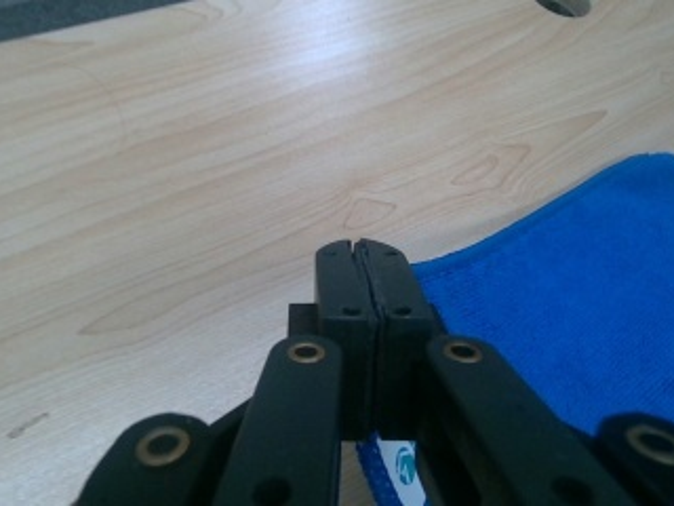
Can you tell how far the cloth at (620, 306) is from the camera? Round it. About 23 cm
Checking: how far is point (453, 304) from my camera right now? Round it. About 21 cm
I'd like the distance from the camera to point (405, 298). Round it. About 9 cm
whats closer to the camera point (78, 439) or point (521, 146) Point (78, 439)
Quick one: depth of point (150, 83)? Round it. About 25 cm
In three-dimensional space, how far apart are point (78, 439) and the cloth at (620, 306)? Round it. About 25 cm
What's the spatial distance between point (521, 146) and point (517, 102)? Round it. About 4 cm
